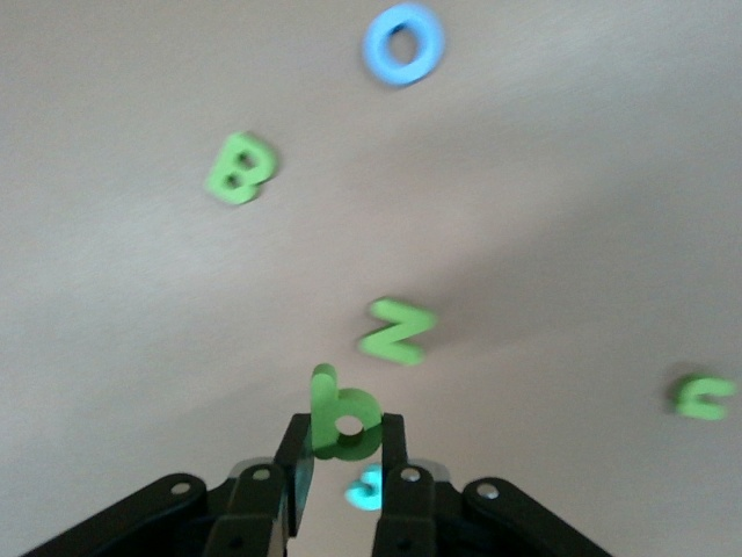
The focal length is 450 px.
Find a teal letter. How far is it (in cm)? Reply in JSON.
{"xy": [365, 486], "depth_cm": 25.4}
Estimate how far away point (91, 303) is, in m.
0.236
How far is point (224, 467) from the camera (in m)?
0.257
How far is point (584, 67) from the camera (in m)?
0.211
